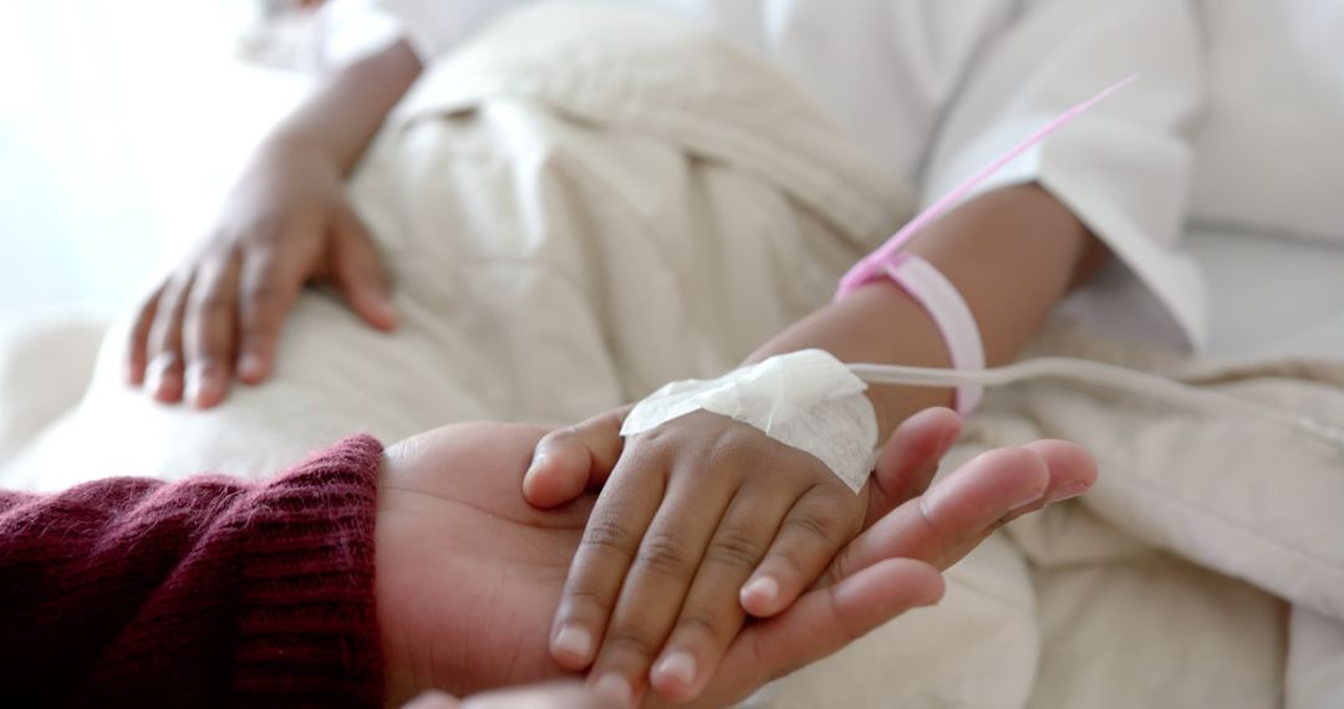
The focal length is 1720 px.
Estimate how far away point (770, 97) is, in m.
0.589
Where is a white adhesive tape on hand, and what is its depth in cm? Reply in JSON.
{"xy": [783, 408], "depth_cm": 43.3}
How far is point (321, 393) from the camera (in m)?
0.524
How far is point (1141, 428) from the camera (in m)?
0.513
